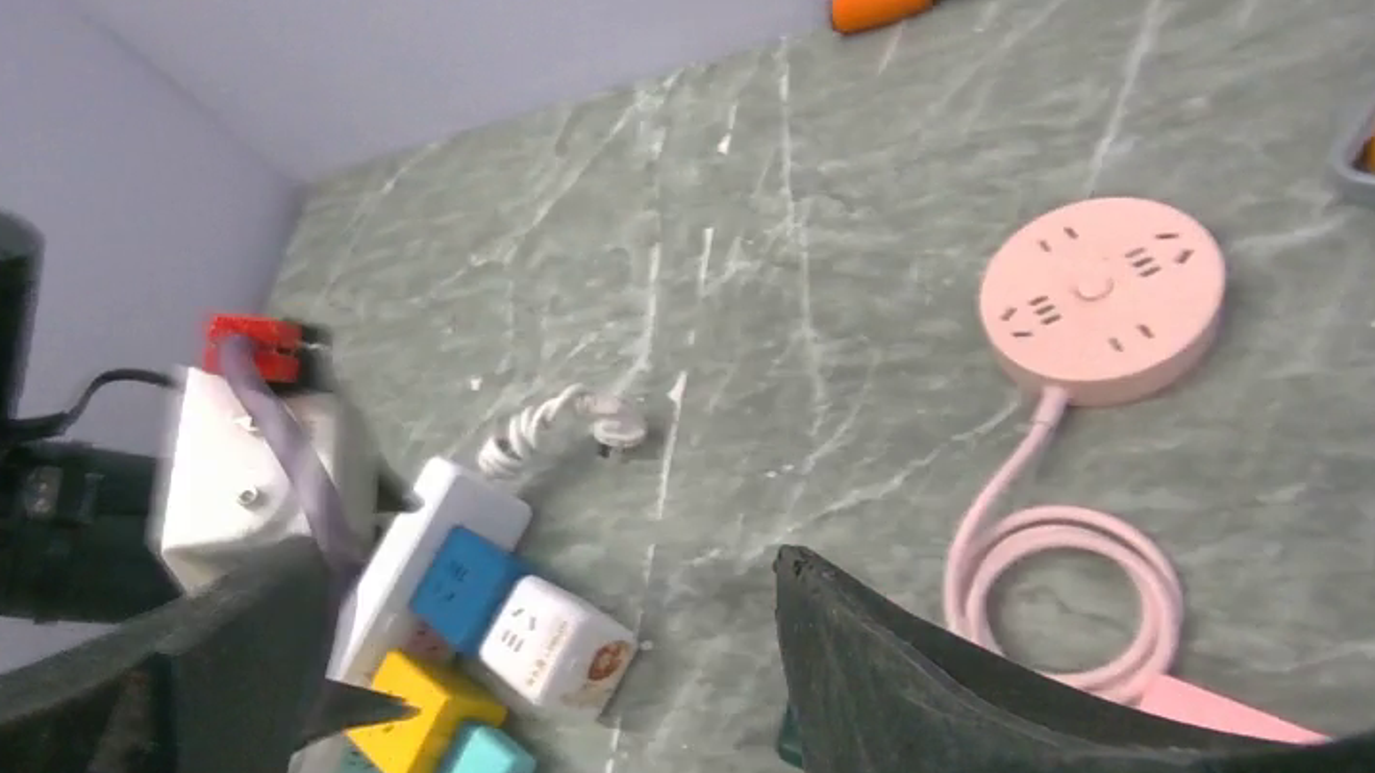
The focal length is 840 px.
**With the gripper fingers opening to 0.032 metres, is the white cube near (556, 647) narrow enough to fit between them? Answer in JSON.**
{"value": false}

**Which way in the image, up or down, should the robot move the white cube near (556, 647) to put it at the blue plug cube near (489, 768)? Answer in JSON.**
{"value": "down"}

